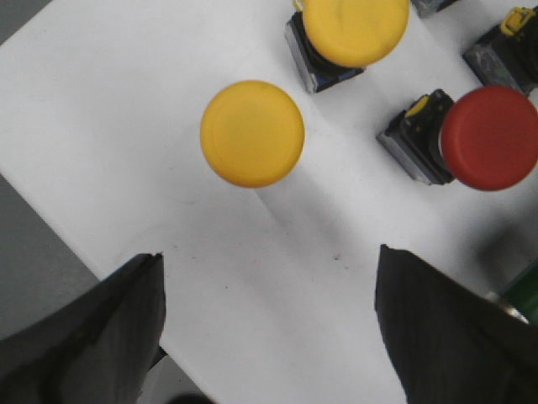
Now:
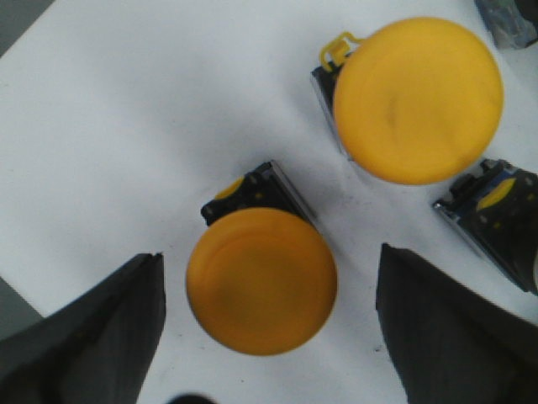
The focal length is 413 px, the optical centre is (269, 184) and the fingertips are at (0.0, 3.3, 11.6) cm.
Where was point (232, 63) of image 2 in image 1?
[225, 21]
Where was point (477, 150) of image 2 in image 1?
[393, 40]
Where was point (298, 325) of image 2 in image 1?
[278, 159]
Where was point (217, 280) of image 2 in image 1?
[223, 129]
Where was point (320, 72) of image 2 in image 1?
[294, 17]
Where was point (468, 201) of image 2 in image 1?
[400, 120]
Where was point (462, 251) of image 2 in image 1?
[399, 174]
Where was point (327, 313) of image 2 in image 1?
[298, 155]
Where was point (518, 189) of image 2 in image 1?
[431, 101]
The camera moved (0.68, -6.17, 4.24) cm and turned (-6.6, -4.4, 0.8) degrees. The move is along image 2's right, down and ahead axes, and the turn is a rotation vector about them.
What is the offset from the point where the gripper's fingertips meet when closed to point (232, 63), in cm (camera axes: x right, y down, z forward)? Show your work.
In image 1: (225, 21)
Lens distortion: small
With the camera's turn undone = (225, 21) rotated by (6.6, 4.4, -0.8) degrees = (253, -35)
Parallax in y = -35 - 63 = -98 px
Pixels from centre = -35 - 184 = -219 px
Depth = (focal length · move down - pixels from centre · move ahead) / parallax = (413 · (-6.17) - (-219) · 4.24) / (-98) = (-2548.21 - (-928.56)) / (-98) = -1619.65 / (-98) = 16.5 cm
Right of the camera = (x - centre x) · depth / focal length = (232 - 269) · 16.5 / 413 = -1.5 cm
Down from the camera = (y - centre y) · depth / focal length = (63 - 184) · 16.5 / 413 = -4.8 cm
From the fingertips = (right, down, depth) - fingertips = (-1.5, -4.8, 16.5) - (0.0, 3.3, 11.6) = (-1.5, -8.1, 4.9) cm
Would closing now pinch that exact spot? no
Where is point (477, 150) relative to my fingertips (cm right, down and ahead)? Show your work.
In image 1: (393, 40)
Lens distortion: small
With the camera's turn undone = (393, 40) rotated by (6.6, 4.4, -0.8) degrees = (433, -23)
Parallax in y = -23 - 150 = -173 px
Pixels from centre = -23 - 184 = -207 px
Depth = (focal length · move down - pixels from centre · move ahead) / parallax = (413 · (-6.17) - (-207) · 4.24) / (-173) = (-2548.21 - (-877.68)) / (-173) = -1670.53 / (-173) = 9.7 cm
Right of the camera = (x - centre x) · depth / focal length = (477 - 269) · 9.7 / 413 = 4.9 cm
Down from the camera = (y - centre y) · depth / focal length = (150 - 184) · 9.7 / 413 = -0.8 cm
From the fingertips = (right, down, depth) - fingertips = (4.9, -0.8, 9.7) - (0.0, 3.3, 11.6) = (4.9, -4.1, -1.9) cm
Would closing now pinch that exact spot? no
